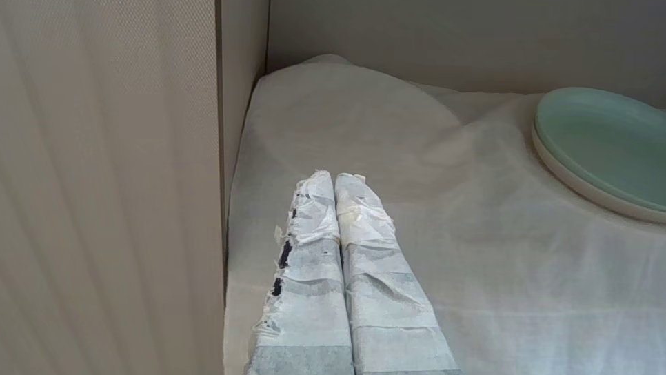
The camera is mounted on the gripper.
Find the real distance, not the image one, between the point at (335, 93) and the point at (158, 49). (in centimetres) Answer in a sentence. The real-world distance between the point at (335, 93) and the point at (158, 49) is approximately 29.7 centimetres.
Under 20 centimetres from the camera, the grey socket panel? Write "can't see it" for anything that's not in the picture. can't see it
Guess how far the green plate is from the lens. (in centimetres) Answer in a sentence. Write "can't see it" for anything that's not in the picture. Relative to the camera, the green plate sits at a depth of 51.4 centimetres.
